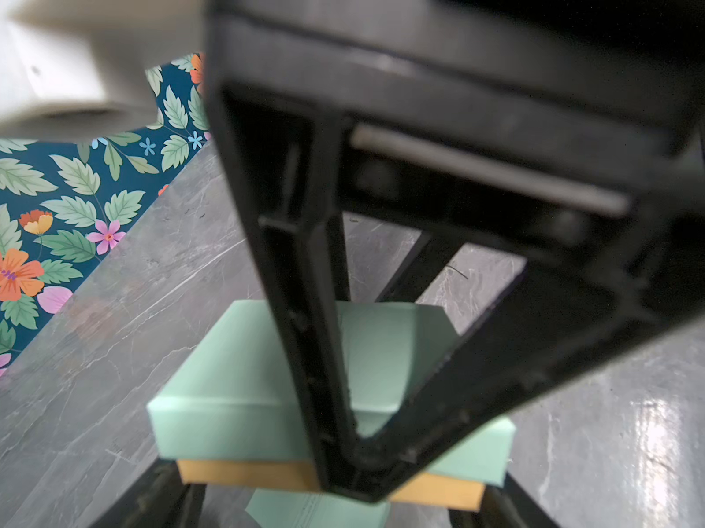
I want to know how far point 111,171 is from the camera. (in inches) Tell me briefly.
Approximately 18.5 in.
How far does point 205,266 lie from the point of view of this shot? (in inches) Tell me briefly.
I'd estimate 15.0 in.
Find the depth of point 418,497. (in inches) Tell me briefly.
Maybe 2.8 in.
Give the 3D distance separating point 50,236 and point 205,266. (in inches) Tell me briefly.
Around 10.8 in, point to point.
Which is the more faraway one, point 50,236 or point 595,449? Tell me briefly.
Point 50,236 is further away.
